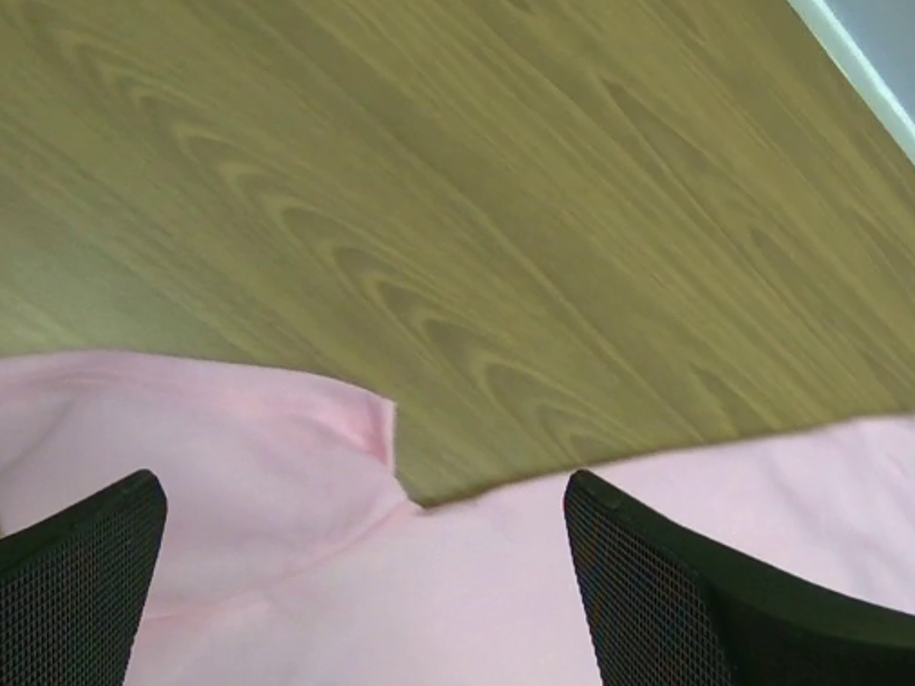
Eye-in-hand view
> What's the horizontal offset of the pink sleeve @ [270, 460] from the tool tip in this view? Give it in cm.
4.1 centimeters to the left
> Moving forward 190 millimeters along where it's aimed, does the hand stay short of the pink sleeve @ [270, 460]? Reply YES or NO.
NO
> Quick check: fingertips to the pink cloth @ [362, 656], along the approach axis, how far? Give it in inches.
1.0 inches
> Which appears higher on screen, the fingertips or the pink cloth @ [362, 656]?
the fingertips
